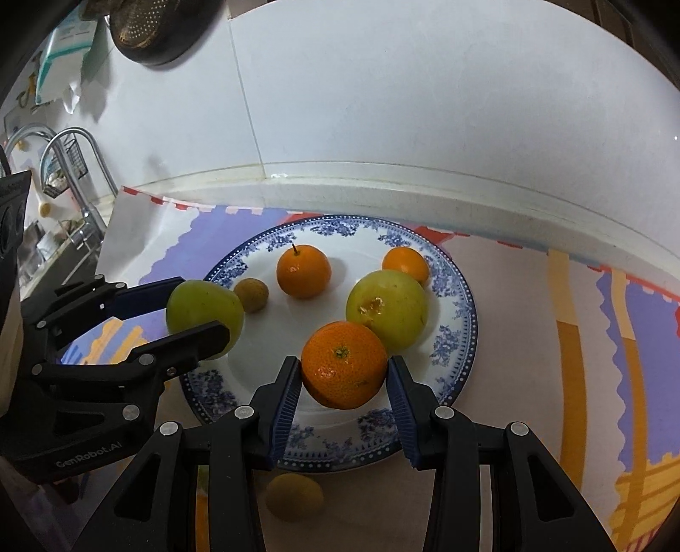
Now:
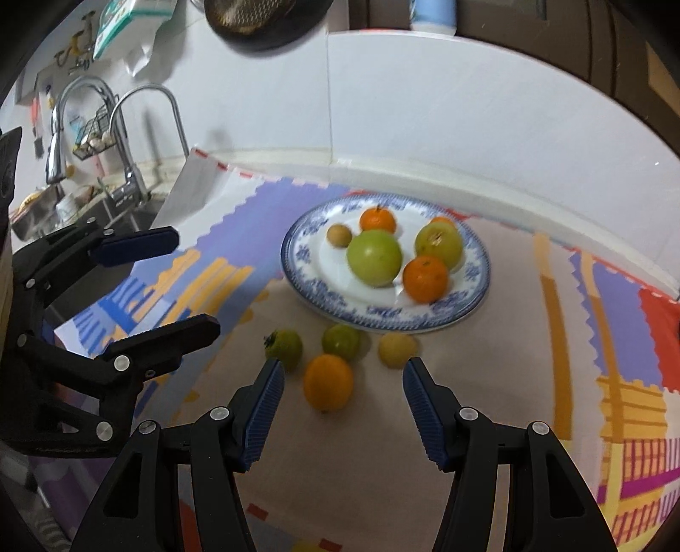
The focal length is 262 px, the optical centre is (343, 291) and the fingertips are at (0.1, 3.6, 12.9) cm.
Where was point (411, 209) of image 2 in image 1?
[365, 233]
